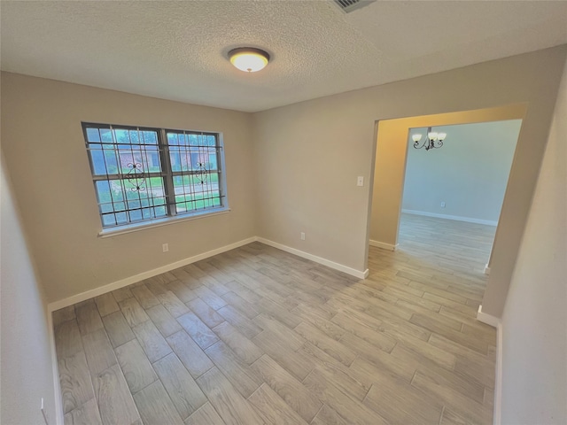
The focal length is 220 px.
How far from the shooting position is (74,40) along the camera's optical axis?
1432 mm

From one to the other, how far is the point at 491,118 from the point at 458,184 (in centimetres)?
324

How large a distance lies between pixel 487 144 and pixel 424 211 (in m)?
2.05

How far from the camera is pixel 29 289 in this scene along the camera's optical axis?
1.48 metres

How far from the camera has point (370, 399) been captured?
1.47m

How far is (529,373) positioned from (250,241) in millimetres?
3675

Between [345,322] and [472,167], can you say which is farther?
[472,167]

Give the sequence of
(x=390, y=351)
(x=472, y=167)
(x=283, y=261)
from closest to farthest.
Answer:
(x=390, y=351)
(x=283, y=261)
(x=472, y=167)

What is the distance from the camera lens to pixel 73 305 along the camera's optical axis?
241 centimetres

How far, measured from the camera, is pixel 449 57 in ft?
5.68

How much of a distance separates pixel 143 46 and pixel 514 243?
330cm

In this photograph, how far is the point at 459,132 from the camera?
5461mm

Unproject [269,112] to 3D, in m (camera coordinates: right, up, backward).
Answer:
(-0.22, 1.60, -3.54)

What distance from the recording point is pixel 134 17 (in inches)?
48.2

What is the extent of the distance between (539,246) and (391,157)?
2.65 metres

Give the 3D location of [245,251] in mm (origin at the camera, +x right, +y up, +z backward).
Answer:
(-649, -679, -3824)

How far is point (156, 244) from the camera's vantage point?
3008 millimetres

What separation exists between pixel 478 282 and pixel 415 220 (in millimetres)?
3176

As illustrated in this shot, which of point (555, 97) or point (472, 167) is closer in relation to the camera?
point (555, 97)

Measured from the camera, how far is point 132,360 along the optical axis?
1.77m

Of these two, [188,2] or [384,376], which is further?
[384,376]

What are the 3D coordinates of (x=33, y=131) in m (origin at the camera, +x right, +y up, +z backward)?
(-2.31, 0.75, -2.05)

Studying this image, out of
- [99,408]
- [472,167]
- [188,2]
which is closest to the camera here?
[188,2]
